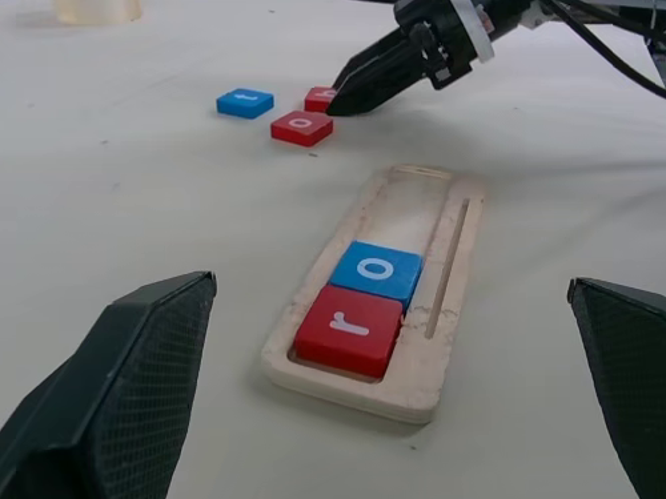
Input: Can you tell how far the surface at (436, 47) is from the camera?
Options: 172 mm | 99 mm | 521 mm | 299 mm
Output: 299 mm
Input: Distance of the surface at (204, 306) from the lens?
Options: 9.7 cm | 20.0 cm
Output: 9.7 cm
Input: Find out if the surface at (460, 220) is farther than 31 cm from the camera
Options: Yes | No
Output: No
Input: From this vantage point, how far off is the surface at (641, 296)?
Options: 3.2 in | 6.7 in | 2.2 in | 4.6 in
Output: 3.2 in
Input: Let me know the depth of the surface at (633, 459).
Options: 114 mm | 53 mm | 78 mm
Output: 78 mm
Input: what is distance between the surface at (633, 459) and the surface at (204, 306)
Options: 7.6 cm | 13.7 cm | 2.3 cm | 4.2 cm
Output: 7.6 cm
